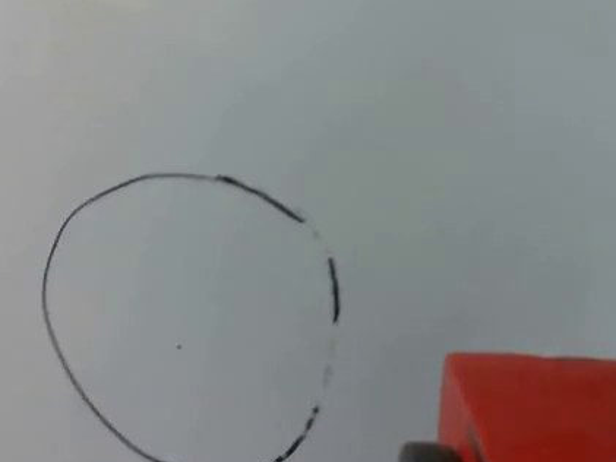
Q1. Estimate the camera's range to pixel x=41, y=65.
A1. ~43.4 centimeters

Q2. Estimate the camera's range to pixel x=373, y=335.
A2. ~38.7 centimeters

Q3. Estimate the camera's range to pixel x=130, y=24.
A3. ~43.5 centimeters

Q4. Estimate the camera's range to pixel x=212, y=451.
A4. ~38.3 centimeters

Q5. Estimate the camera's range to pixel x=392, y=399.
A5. ~38.1 centimeters

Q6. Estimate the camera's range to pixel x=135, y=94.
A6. ~42.5 centimeters

